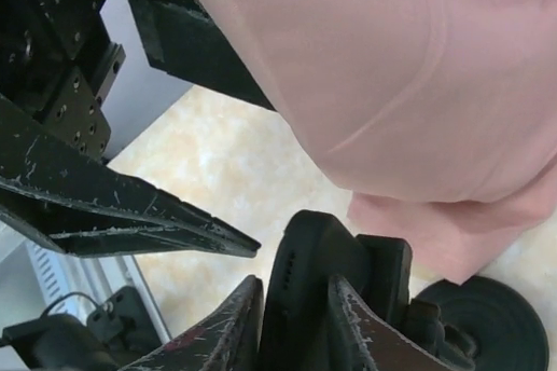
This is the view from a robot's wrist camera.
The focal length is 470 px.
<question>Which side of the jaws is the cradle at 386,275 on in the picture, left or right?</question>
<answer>right</answer>
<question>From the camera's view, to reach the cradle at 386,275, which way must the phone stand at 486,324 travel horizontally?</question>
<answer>left</answer>
